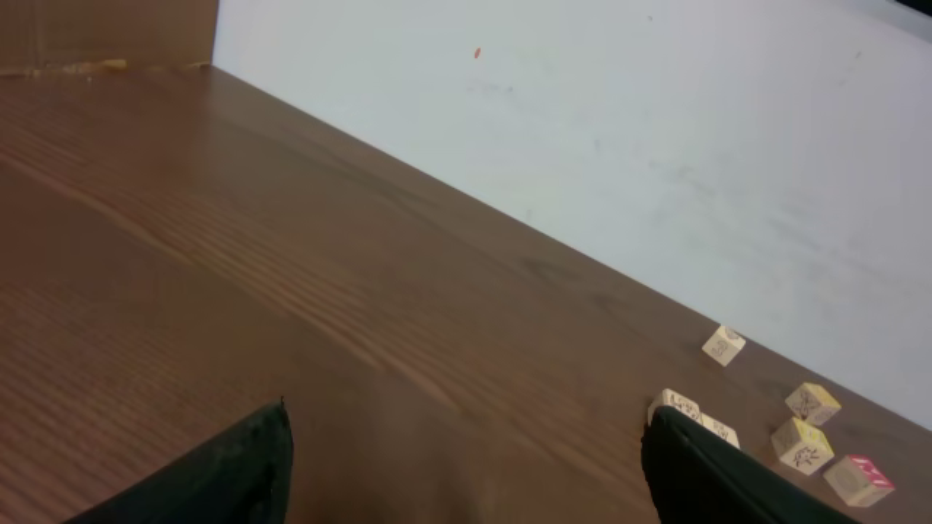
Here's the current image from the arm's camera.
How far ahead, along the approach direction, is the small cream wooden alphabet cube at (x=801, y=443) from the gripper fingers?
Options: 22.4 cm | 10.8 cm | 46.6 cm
22.4 cm
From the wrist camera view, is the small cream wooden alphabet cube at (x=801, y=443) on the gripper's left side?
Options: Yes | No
No
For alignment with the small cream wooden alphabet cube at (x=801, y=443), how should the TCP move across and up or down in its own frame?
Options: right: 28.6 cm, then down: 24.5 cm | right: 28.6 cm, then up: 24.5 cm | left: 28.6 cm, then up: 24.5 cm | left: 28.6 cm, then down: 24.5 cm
right: 28.6 cm, then down: 24.5 cm
